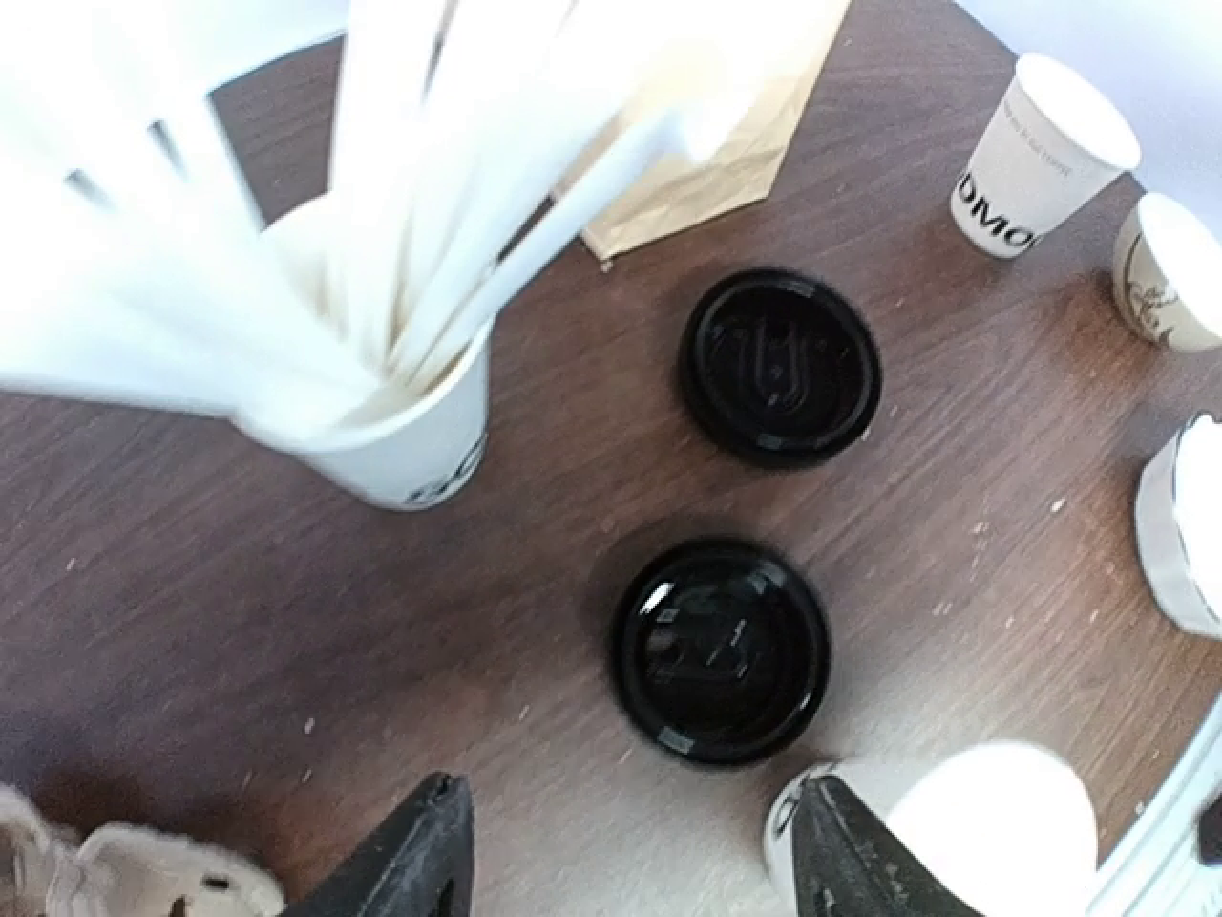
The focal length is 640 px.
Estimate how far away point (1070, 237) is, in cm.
37.0
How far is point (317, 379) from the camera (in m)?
0.17
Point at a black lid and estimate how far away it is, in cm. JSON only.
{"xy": [722, 644], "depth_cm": 24.7}
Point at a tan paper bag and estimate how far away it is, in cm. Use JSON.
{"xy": [676, 195], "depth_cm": 28.5}
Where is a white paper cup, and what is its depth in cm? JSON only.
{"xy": [1054, 144], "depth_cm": 25.4}
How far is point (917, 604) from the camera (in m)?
0.27
